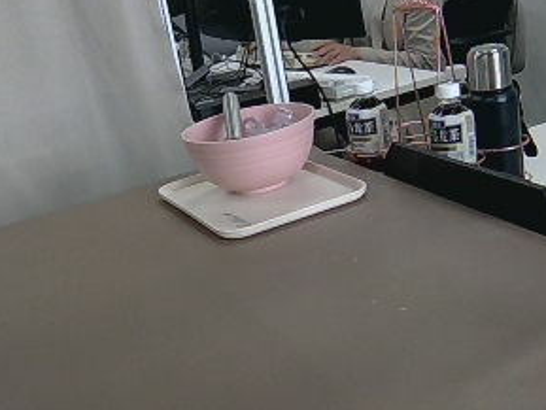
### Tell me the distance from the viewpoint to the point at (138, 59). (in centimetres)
197.6 centimetres

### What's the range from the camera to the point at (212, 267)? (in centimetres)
103.0 centimetres

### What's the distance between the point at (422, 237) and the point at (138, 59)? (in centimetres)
114.4 centimetres

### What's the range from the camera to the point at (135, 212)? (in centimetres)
129.7 centimetres

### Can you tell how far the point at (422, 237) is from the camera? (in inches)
39.3 inches

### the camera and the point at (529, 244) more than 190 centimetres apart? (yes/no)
no

